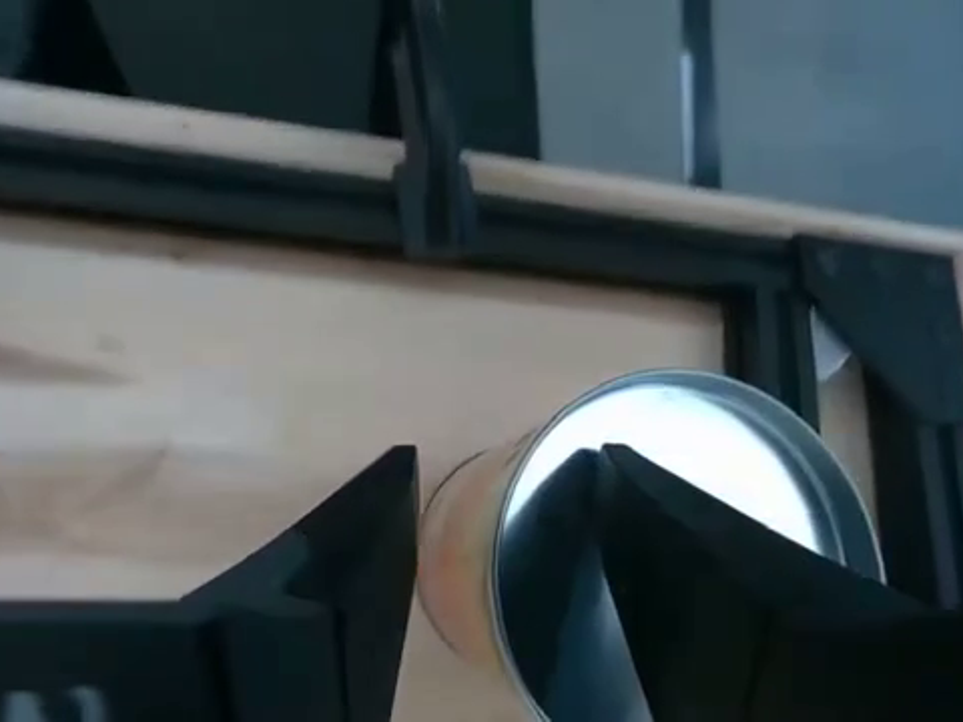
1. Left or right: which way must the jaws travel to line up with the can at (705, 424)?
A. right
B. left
A. right
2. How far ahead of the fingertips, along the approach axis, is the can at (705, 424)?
1.4 centimetres
